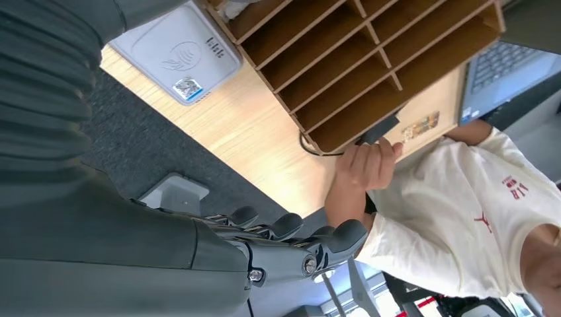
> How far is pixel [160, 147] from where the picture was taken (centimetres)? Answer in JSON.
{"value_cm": 129.9}
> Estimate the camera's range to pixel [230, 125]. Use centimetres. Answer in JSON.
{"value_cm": 37.7}
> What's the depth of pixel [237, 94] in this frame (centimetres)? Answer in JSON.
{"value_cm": 34.4}
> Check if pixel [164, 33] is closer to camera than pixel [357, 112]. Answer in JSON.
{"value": true}
